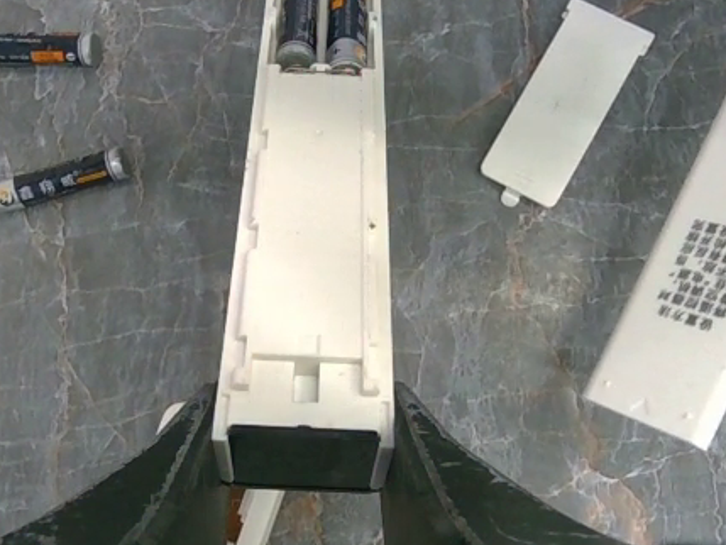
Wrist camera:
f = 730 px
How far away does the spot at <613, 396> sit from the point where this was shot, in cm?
About 16.7cm
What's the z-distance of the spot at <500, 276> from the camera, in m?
About 0.211m
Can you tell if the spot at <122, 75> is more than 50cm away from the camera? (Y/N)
N
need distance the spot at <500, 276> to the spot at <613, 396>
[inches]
About 2.1in
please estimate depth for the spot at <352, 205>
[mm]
About 145mm
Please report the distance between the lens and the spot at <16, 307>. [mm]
About 213mm
